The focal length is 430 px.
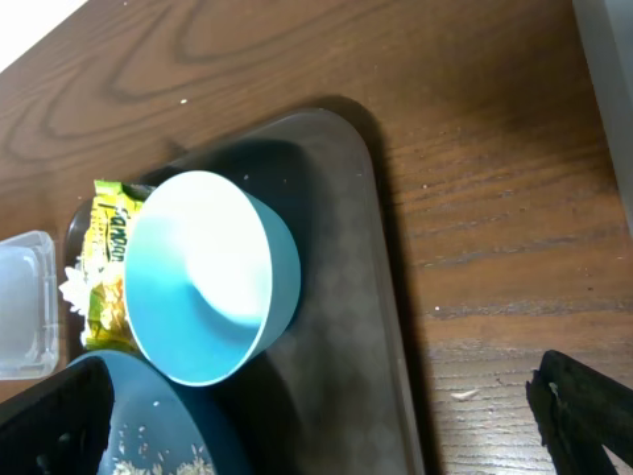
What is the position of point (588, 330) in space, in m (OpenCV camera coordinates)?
(0.116, 0.040, 0.181)

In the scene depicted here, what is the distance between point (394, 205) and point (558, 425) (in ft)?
0.513

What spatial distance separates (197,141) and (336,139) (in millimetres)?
124

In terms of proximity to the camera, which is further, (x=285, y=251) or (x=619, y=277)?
(x=285, y=251)

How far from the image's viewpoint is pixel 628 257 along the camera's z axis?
0.176 meters

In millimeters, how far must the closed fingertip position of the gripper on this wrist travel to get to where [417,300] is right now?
137

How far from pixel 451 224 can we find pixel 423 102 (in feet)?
0.221

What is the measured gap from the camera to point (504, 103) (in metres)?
0.205

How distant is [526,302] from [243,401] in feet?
0.594

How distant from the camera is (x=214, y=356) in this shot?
0.256 metres

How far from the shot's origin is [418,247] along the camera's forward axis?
22.3 cm

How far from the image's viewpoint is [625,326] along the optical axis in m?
0.175

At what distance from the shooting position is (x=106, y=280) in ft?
0.993

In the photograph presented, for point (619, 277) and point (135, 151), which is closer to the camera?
point (619, 277)

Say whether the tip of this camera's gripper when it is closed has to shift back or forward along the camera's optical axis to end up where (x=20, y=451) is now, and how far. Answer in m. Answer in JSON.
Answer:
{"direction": "back", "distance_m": 0.028}

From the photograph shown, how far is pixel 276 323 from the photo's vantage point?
23.3 cm

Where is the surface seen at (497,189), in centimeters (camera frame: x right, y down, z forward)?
(8.7, -2.3, 20.4)

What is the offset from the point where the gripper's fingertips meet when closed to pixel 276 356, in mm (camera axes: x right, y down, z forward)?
(-24, 39, 169)

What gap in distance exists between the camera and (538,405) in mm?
93

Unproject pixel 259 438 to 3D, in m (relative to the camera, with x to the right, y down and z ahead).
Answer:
(-0.036, 0.126, 0.267)

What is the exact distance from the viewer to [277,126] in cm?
26.7

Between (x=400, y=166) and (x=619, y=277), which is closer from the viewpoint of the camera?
(x=619, y=277)

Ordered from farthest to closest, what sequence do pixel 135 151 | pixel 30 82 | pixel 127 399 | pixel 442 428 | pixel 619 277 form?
pixel 30 82
pixel 135 151
pixel 127 399
pixel 442 428
pixel 619 277

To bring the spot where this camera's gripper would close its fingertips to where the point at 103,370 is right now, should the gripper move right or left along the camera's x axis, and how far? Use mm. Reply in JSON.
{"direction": "left", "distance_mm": 46}

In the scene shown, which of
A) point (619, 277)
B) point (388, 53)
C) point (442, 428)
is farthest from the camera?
point (388, 53)

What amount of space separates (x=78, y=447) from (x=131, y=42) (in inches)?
14.71

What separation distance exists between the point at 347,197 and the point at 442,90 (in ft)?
0.247
